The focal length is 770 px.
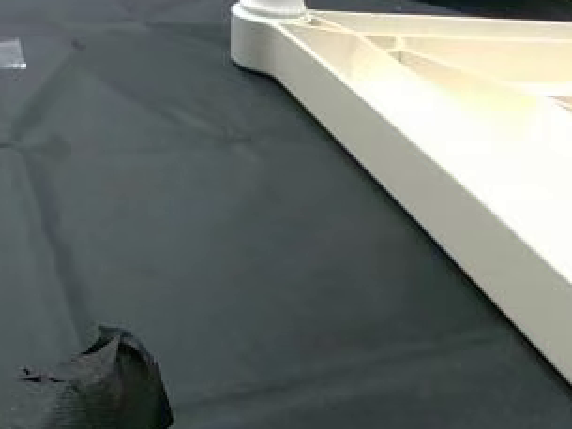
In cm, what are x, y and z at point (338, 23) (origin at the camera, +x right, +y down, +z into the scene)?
(3.7, -13.0, 54.0)

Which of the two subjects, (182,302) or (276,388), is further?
(182,302)

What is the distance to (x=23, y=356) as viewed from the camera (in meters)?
0.25

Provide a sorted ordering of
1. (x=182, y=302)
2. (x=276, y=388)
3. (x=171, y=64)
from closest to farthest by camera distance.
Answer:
(x=276, y=388) < (x=182, y=302) < (x=171, y=64)

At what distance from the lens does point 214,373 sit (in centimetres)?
25.1

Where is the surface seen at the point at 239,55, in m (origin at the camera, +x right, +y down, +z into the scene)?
(-0.032, -0.108, 0.545)

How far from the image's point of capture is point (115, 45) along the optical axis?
1.780 feet

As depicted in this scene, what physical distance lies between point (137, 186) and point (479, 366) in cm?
17.9

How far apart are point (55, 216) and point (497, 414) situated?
0.20m

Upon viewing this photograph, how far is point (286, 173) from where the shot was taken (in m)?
0.40

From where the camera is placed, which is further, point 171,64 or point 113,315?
point 171,64

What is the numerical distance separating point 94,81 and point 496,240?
0.901 ft

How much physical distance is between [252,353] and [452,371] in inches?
2.84

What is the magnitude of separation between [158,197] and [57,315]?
0.10 m

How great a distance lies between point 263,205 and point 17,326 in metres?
0.14

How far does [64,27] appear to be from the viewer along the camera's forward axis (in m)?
0.57

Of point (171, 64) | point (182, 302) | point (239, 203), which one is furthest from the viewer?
point (171, 64)

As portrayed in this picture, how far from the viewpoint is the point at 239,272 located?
30.8cm

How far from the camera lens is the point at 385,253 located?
0.34m

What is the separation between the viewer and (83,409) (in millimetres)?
77

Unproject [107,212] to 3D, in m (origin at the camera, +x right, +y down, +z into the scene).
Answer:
(-0.076, 0.000, 0.338)

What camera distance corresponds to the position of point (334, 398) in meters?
0.25
